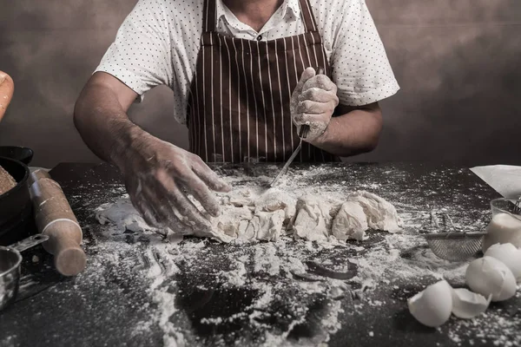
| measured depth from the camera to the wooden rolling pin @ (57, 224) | 97.0 cm |
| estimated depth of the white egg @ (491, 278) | 87.4 cm |
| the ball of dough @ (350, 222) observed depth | 104.5 cm |
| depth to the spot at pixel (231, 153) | 145.4 cm |
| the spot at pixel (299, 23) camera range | 146.4 cm |
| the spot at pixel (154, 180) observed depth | 100.3 cm |
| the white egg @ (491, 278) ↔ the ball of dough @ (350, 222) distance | 23.1 cm |
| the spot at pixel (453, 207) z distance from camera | 115.3 cm |
